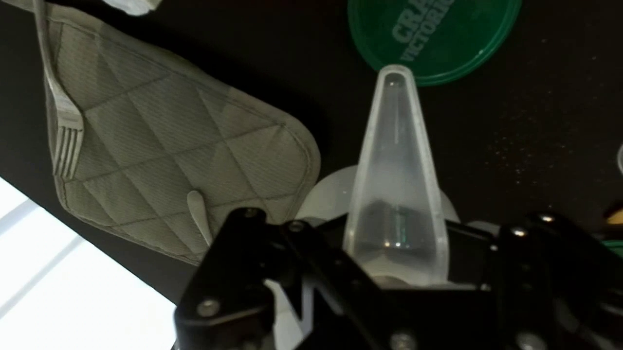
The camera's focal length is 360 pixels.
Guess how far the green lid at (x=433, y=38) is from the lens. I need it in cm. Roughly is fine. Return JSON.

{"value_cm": 20}

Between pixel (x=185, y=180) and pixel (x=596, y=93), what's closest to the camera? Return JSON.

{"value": "pixel (x=596, y=93)"}

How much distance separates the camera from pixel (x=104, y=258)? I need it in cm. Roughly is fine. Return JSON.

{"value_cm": 88}

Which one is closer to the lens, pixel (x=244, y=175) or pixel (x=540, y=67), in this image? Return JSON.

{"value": "pixel (x=540, y=67)"}

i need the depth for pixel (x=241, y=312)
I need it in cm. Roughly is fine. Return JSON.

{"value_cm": 9}

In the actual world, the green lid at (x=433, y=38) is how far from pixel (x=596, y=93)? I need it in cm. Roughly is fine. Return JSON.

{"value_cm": 10}

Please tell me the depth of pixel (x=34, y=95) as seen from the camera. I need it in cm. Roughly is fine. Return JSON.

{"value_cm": 29}

